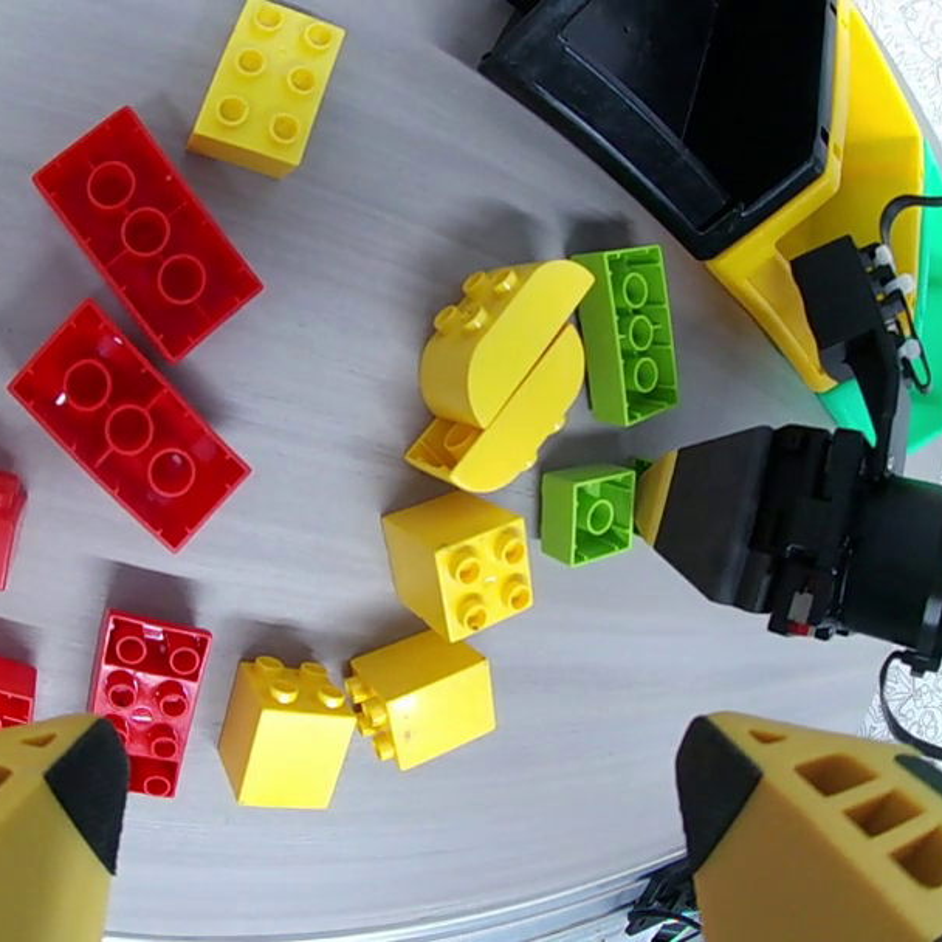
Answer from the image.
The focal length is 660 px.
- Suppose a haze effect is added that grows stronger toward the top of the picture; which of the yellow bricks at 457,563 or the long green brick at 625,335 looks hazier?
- The long green brick.
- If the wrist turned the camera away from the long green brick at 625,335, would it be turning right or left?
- Left.
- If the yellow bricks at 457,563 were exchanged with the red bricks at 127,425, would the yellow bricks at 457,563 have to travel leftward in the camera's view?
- Yes.
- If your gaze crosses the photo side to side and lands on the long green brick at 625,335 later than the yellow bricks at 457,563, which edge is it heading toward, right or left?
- Right.
